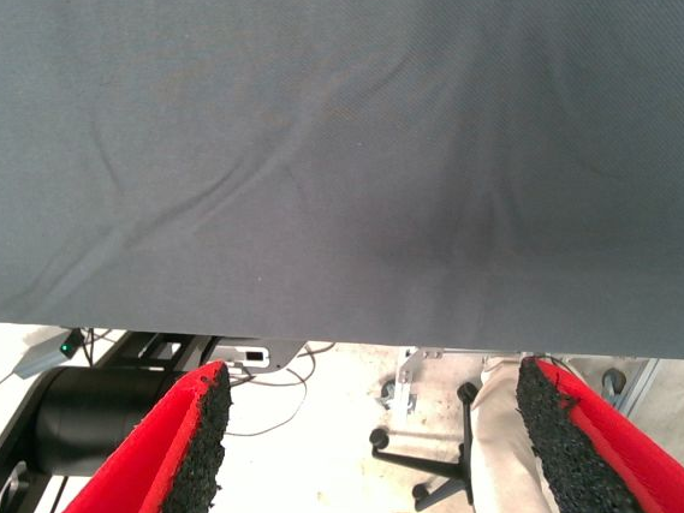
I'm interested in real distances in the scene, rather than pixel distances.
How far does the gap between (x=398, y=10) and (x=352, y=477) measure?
2065 millimetres

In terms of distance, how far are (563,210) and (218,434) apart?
6.52 inches

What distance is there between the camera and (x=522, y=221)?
197 mm

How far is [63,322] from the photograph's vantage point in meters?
0.233

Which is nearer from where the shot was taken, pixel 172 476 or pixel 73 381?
pixel 172 476

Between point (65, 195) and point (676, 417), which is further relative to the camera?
point (676, 417)

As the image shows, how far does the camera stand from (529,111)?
17.2cm

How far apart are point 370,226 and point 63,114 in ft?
0.426

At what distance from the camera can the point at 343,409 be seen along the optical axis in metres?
1.704

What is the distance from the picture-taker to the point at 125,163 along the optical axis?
0.187 m

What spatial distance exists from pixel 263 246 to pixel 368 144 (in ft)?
0.215

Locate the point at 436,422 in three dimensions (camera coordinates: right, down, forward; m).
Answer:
(0.354, 0.620, 1.722)

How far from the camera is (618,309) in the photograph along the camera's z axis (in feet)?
0.718

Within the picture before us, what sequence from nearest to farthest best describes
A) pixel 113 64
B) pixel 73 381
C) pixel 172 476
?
pixel 172 476 → pixel 113 64 → pixel 73 381

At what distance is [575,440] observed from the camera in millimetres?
76

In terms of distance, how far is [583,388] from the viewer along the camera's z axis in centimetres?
8.3

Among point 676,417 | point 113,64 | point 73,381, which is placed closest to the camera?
point 113,64

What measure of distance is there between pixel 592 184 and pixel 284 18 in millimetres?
134

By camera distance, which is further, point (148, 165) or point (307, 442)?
point (307, 442)

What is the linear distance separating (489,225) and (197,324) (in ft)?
0.488

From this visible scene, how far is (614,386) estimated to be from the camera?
140.1 cm

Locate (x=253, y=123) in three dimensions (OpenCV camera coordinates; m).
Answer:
(-0.034, -0.051, 0.178)

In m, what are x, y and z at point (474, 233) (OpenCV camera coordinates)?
(0.057, -0.010, 0.200)
